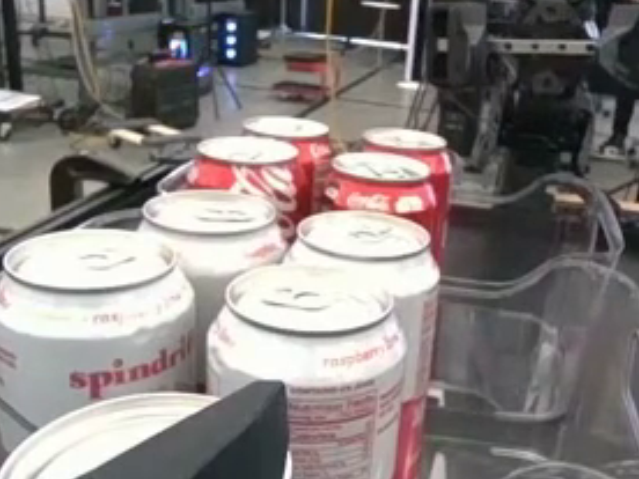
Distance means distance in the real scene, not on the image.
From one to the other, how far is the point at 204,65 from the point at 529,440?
165.92 inches

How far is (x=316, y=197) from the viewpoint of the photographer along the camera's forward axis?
1.564 ft

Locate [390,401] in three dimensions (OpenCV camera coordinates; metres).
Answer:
(0.024, 0.055, 0.253)

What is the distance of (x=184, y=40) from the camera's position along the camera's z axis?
4.275m

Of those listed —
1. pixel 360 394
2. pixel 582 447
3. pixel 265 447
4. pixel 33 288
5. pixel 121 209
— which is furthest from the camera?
pixel 121 209

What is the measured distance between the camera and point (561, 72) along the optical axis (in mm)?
546

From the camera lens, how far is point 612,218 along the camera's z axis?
0.436 metres

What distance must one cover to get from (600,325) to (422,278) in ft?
0.386

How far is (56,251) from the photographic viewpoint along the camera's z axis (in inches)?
11.27

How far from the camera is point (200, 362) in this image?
0.303 m

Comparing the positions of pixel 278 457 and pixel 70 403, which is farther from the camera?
pixel 70 403

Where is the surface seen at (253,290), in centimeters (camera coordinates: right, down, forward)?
(-2.1, 1.8, 26.2)

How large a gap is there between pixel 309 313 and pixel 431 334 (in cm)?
9.1

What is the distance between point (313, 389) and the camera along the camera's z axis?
0.235m

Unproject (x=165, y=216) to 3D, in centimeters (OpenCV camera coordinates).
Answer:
(-6.4, -0.9, 33.5)

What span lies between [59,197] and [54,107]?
135.25 inches

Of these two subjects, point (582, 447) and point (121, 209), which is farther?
point (121, 209)

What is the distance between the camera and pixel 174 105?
4.002 m

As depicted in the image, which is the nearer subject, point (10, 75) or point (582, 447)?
point (582, 447)

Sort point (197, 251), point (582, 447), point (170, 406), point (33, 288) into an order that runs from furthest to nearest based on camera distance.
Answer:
point (582, 447), point (197, 251), point (33, 288), point (170, 406)

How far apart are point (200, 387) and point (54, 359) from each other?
0.190 ft

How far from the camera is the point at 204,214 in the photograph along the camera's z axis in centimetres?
33.8

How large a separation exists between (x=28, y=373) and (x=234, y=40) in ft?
14.143
